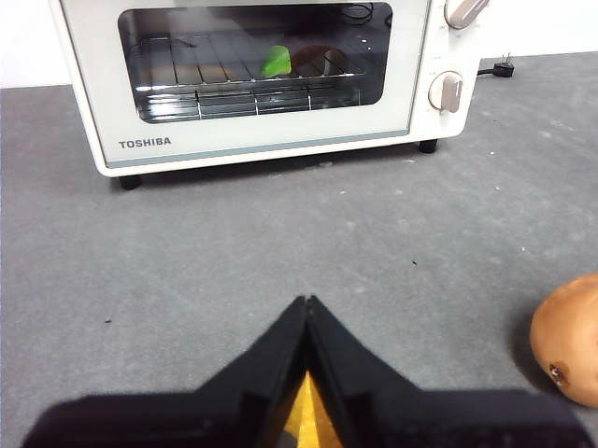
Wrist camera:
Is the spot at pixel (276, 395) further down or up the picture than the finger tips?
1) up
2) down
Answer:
2
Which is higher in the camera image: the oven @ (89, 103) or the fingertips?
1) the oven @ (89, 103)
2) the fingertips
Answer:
1
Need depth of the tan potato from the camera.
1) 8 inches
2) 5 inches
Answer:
1
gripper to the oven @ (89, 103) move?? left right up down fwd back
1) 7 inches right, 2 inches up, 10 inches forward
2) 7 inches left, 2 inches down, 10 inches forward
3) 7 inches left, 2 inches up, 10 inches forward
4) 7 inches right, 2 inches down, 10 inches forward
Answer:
3
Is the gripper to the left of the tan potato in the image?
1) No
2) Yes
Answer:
2
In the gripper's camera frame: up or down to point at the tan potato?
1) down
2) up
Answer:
1
